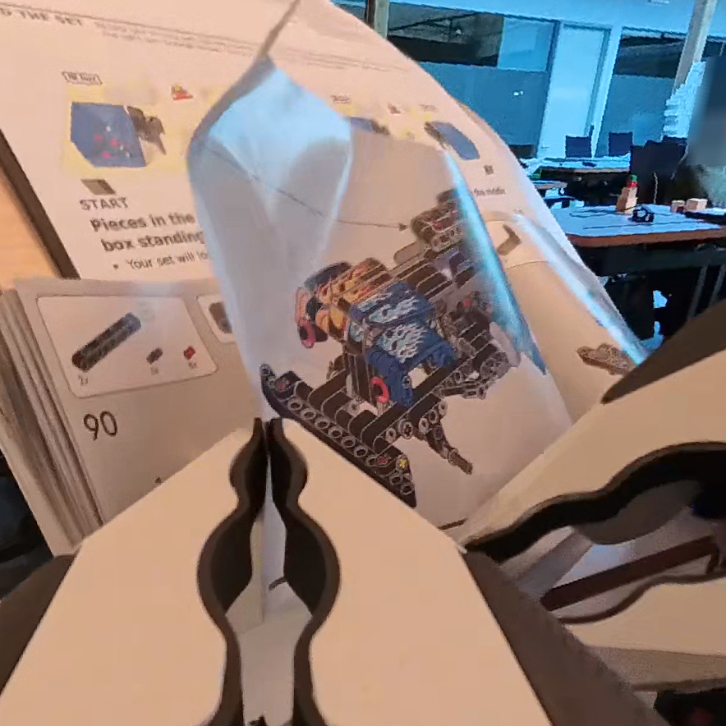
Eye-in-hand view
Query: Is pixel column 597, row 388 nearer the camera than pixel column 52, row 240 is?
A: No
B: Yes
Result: A
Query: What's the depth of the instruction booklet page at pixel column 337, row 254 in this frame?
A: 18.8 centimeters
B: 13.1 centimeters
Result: A
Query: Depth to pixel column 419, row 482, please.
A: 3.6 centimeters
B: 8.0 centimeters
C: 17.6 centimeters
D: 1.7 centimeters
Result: C
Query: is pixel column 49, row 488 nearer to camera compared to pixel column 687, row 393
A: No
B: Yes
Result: B
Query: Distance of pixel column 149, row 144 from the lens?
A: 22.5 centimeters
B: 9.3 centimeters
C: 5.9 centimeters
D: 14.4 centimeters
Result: A
